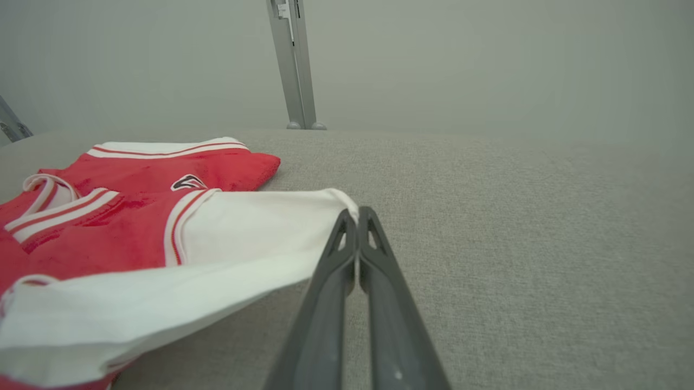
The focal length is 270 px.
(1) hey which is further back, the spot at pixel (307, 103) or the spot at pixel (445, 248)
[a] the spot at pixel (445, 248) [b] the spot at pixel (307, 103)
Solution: [b] the spot at pixel (307, 103)
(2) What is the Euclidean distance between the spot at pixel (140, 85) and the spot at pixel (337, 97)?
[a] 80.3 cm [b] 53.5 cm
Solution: [b] 53.5 cm
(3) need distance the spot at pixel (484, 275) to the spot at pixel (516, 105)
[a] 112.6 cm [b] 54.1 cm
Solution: [b] 54.1 cm
